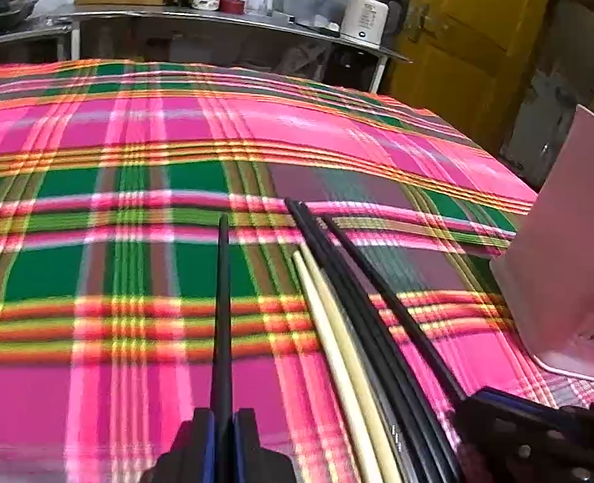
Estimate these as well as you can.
The point at (406, 178) appears at a camera distance of 32 cm.
The depth at the point at (214, 40) is 133 cm.
In this image, the depth of the point at (177, 83) is roughly 38 cm.
The actual distance between the point at (72, 326) and the point at (406, 178) is close to 28 cm.
By my estimate, the point at (503, 266) is 25 cm from the camera.
Between the point at (72, 326) and the point at (533, 198), the greater distance from the camera belongs to the point at (533, 198).
The distance from the camera to the point at (372, 283) is 20 cm.
